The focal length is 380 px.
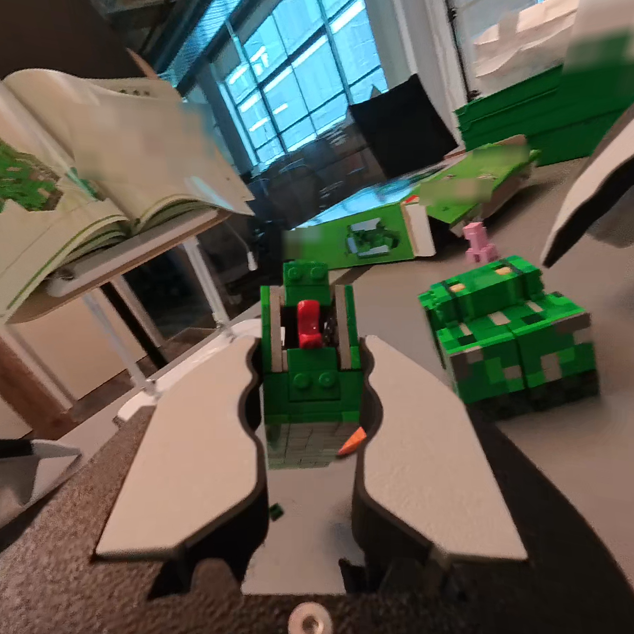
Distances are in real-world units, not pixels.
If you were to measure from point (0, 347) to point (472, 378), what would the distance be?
8.021ft

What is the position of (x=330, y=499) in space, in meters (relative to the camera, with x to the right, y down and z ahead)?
(0.008, 0.104, 0.200)

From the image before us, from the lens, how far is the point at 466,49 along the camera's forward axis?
4077 mm

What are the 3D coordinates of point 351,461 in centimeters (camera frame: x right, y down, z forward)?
(2.1, 9.1, 22.1)

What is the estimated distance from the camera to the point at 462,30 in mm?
4040

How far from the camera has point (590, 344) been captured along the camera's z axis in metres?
0.184

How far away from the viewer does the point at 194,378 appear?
101mm

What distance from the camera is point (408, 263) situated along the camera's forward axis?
51.1 cm

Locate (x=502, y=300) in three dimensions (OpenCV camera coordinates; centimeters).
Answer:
(10.1, -0.6, 21.1)

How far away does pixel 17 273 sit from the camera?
10.95 inches

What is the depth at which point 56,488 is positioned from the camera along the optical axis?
0.344 meters

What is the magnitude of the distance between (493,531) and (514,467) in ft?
0.058

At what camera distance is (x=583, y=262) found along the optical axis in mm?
324

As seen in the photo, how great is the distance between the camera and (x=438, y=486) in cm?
7.0

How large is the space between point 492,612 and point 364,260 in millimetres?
536

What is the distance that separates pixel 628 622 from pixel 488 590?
19mm

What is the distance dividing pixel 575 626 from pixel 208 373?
0.091 m
